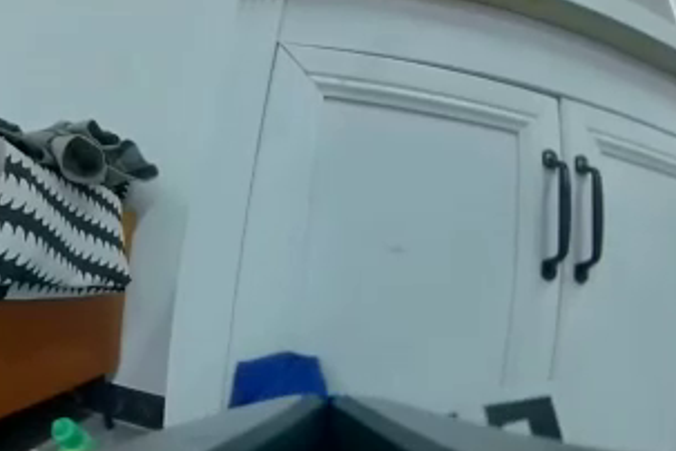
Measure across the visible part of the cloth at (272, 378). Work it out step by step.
Real size ≈ 6.8 cm
Opposite edges: (232, 383), (323, 372)
Size in pixels = √((323 - 232)² + (383 - 372)²) = 92 px
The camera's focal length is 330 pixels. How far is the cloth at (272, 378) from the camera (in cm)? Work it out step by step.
Distance from the camera = focal length × real size / size in pixels = 330 × 6.8 / 92 = 24.4 cm
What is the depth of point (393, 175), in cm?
28.1
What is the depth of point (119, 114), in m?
0.778
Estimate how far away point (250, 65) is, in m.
0.286
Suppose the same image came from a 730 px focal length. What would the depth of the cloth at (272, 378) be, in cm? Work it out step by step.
Distance from the camera = focal length × real size / size in pixels = 730 × 6.8 / 92 = 54.0 cm
